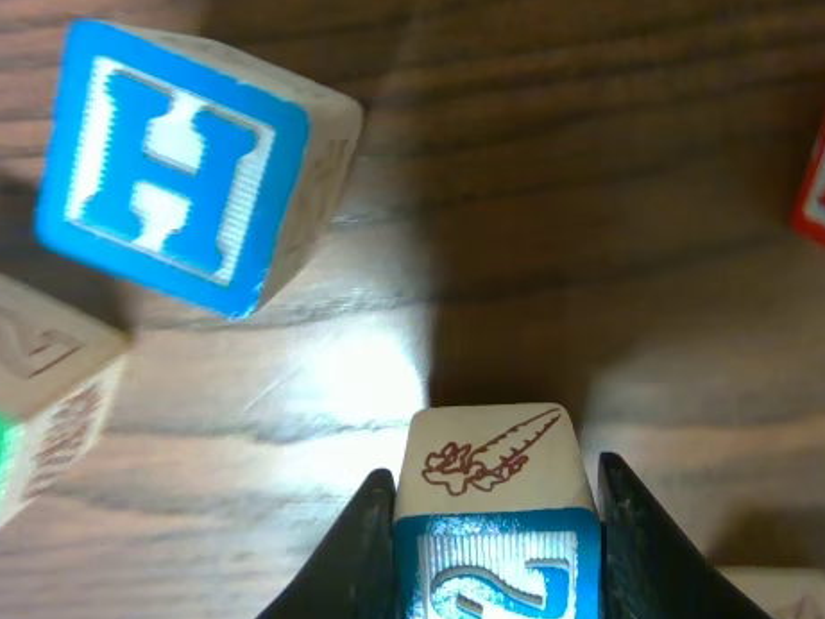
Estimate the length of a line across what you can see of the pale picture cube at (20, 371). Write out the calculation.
Physical size ≈ 4.1 cm
Edges: (20, 285), (20, 508)
Size in pixels = 508 - 285 = 223 px
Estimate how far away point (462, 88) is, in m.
0.097
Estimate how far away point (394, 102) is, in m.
0.098
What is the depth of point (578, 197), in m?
0.103
